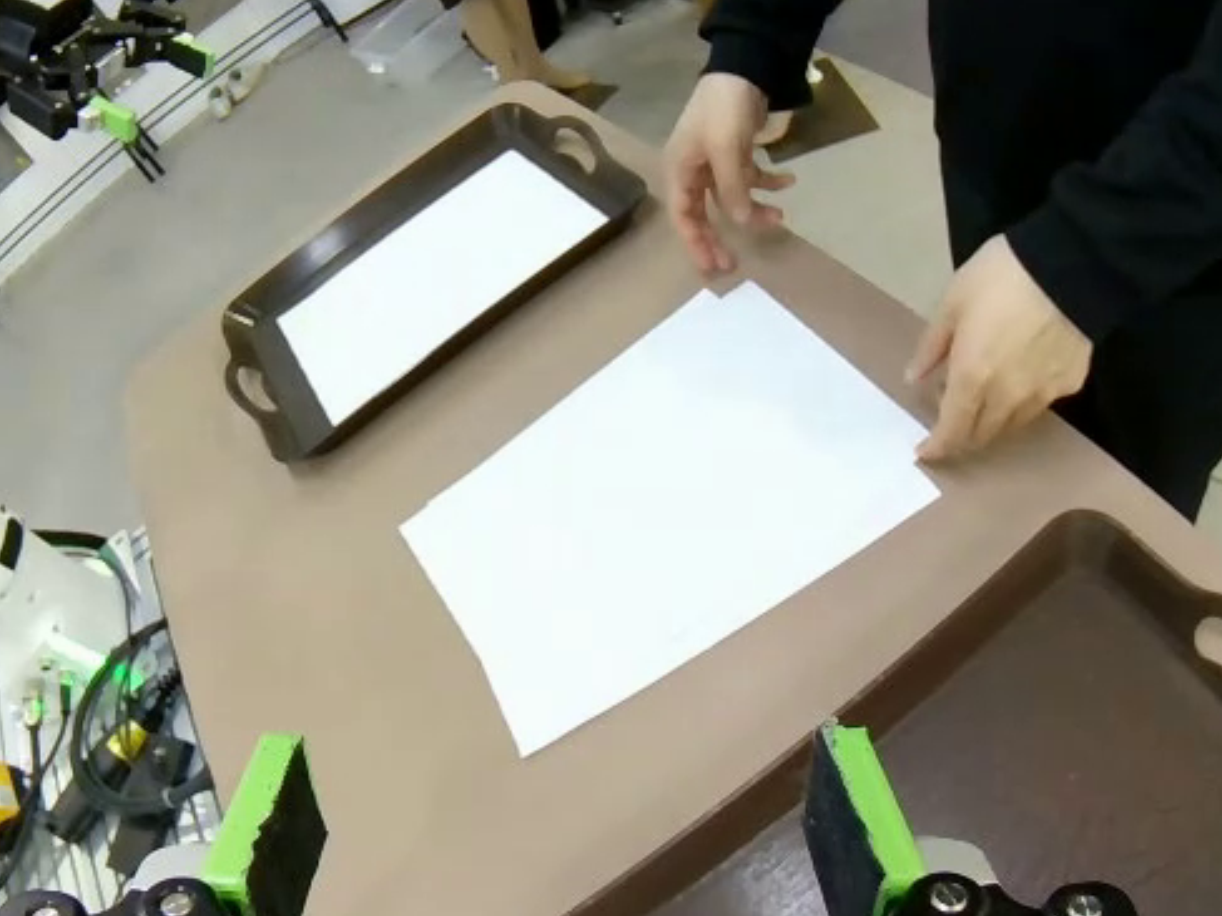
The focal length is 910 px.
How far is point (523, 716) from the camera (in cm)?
54.3
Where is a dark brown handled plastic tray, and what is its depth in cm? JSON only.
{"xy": [1057, 731], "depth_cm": 40.4}
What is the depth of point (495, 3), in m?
2.135
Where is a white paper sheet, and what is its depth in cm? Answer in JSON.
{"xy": [728, 463], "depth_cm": 58.5}
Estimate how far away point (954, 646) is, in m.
0.440
